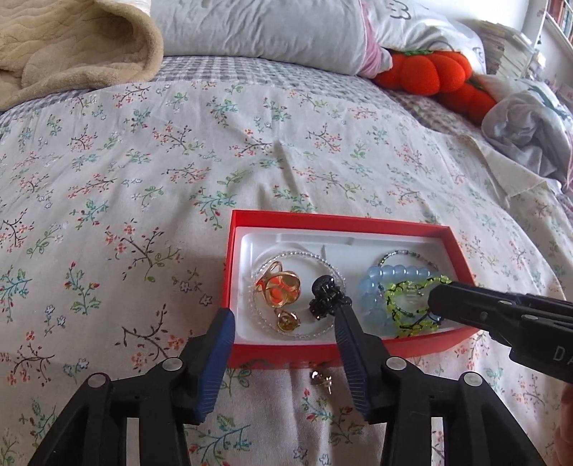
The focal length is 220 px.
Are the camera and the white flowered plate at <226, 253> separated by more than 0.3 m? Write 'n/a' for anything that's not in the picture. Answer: n/a
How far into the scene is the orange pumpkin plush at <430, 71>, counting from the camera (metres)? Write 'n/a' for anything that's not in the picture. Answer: 0.569
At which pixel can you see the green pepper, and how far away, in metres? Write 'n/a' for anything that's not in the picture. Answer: n/a
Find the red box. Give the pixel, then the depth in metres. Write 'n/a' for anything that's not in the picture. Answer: <322, 218>, 0.186 m
